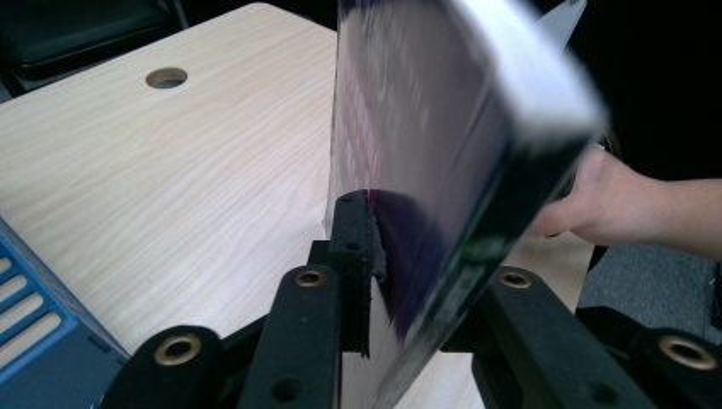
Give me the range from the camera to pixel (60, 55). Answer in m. 0.883 m.
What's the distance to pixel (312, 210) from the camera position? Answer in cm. 35.2 cm.
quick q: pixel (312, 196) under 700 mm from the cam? Yes.
